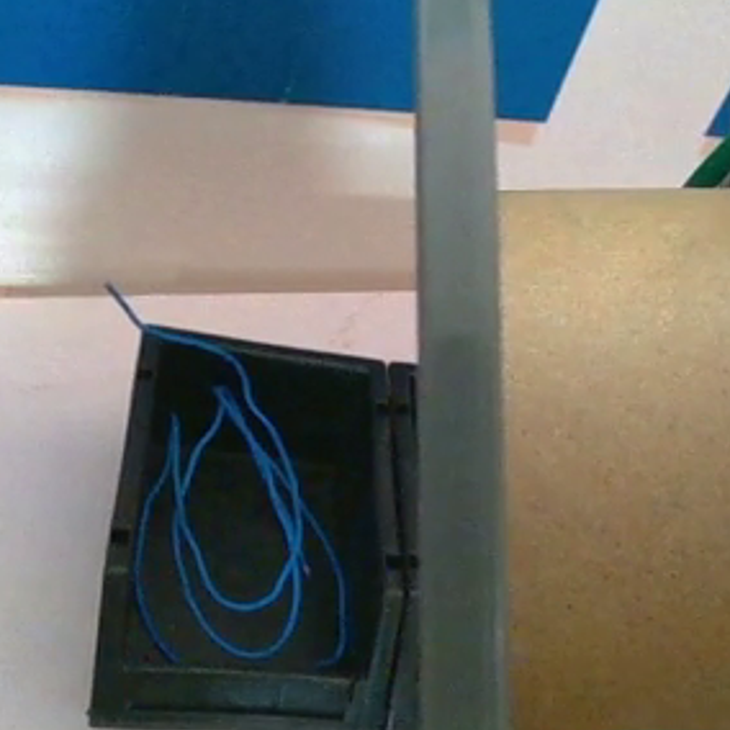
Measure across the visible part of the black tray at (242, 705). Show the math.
True size ~ 18.2 cm
Edge pixels: (251, 729), (267, 344)
Size in the image = sqrt((267 - 251)**2 + (729 - 344)**2) = 385 px
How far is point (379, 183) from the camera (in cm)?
61.2
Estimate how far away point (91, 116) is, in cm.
51.3
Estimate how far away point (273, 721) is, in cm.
42.4
